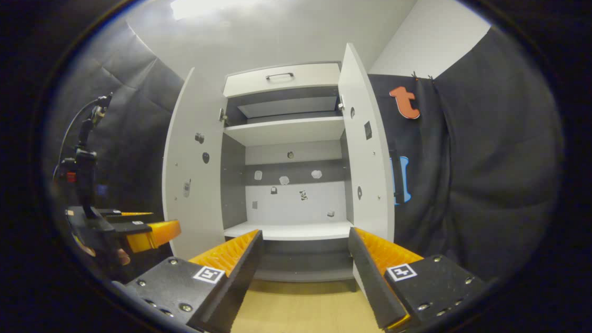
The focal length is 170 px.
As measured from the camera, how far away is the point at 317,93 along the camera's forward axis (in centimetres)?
64.8

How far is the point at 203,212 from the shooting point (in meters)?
0.461

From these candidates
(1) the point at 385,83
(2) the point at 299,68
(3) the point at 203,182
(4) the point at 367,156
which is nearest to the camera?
(4) the point at 367,156

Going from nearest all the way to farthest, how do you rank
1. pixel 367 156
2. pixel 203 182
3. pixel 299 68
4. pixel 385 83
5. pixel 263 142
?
1. pixel 367 156
2. pixel 203 182
3. pixel 299 68
4. pixel 263 142
5. pixel 385 83

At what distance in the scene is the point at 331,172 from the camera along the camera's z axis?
0.835 metres

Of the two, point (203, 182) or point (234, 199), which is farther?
point (234, 199)

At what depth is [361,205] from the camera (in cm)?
46.2

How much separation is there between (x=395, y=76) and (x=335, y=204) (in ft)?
3.893

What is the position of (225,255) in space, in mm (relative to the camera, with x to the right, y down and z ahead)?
(-54, 76, 102)

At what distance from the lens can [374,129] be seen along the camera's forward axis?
0.321 m

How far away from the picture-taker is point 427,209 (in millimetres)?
818

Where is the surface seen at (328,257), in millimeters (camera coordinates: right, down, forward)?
(166, 554, 768)

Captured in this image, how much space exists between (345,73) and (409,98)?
31.98 inches

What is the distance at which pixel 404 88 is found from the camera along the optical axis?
0.939 m

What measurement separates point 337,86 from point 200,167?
61.1 centimetres

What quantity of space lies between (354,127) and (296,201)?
0.513m

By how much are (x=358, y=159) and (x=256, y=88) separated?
0.493 meters

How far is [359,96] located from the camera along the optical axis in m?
0.385

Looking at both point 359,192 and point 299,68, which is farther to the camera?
point 299,68

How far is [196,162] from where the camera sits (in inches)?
17.75

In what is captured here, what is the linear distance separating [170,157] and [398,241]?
4.039 ft

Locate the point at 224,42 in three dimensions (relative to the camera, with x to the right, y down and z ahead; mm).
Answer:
(-901, -1683, 1372)

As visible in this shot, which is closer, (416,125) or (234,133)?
(234,133)
